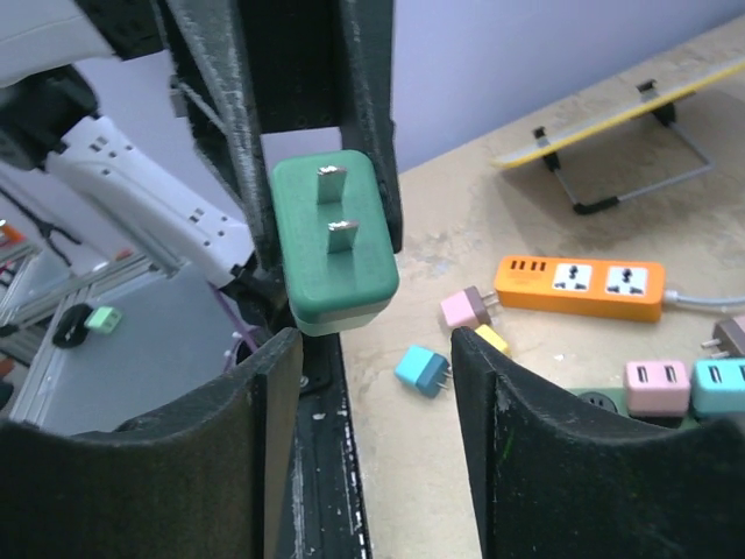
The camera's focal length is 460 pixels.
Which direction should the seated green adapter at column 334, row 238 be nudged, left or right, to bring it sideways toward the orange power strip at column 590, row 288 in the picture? right
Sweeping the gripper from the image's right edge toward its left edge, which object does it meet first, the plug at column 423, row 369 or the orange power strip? the orange power strip
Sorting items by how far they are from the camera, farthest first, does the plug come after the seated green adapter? no
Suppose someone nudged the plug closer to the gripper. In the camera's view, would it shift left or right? left
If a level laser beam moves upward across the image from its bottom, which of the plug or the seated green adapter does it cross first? the plug
